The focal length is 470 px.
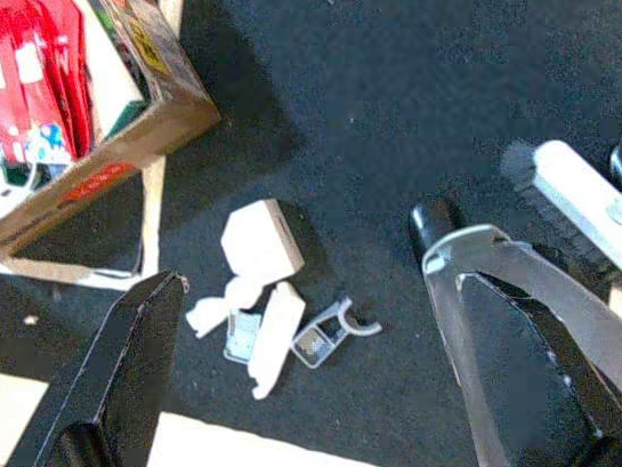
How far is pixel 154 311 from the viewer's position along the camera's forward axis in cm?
9.0

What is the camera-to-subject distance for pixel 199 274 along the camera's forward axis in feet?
2.238

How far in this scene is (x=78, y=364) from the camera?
0.235 feet

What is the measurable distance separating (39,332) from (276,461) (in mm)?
440

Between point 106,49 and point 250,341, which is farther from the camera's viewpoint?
point 250,341

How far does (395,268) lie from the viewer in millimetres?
636

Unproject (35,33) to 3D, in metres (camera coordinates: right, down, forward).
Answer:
(-0.313, -0.227, 0.509)

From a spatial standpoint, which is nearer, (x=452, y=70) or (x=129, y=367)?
(x=129, y=367)

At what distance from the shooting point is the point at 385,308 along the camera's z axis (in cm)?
64.5

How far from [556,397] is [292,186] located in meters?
0.578

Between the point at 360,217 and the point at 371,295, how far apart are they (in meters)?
0.108

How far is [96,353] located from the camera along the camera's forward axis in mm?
74

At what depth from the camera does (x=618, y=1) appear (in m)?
0.560

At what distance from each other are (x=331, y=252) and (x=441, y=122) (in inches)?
8.83

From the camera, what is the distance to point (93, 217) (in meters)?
0.698

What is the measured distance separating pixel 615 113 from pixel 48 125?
0.680 meters

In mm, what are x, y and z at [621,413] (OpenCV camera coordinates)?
(45, 26, 69)

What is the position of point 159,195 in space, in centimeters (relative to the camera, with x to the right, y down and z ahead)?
(-22.5, -5.6, 67.7)

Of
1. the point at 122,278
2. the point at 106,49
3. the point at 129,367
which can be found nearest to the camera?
the point at 129,367

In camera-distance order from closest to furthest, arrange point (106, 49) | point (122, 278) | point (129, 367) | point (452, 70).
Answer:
point (129, 367) < point (106, 49) < point (452, 70) < point (122, 278)

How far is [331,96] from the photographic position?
621 millimetres

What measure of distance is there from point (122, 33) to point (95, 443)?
53.7 centimetres

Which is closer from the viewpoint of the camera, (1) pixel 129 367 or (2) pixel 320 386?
(1) pixel 129 367
